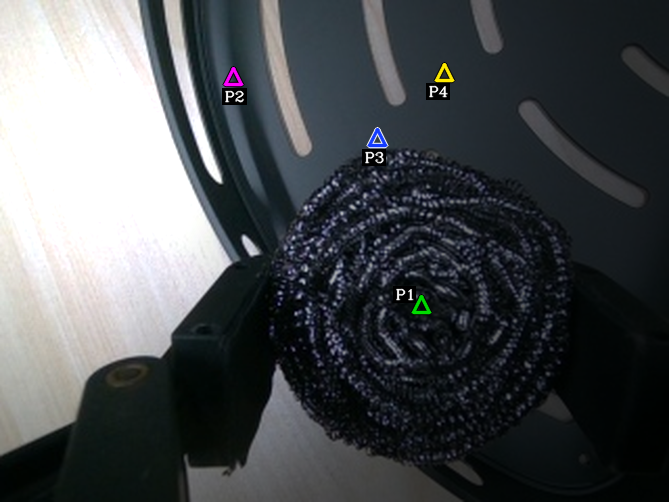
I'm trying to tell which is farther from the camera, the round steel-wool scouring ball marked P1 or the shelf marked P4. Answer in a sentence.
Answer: The shelf is further away.
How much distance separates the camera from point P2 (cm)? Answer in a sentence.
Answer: It's about 18.1 cm away.
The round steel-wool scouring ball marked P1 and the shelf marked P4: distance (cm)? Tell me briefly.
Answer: Around 13.0 cm, point to point.
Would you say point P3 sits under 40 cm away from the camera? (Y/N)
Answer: Y
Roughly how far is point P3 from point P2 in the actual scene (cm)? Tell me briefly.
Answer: Around 6.2 cm.
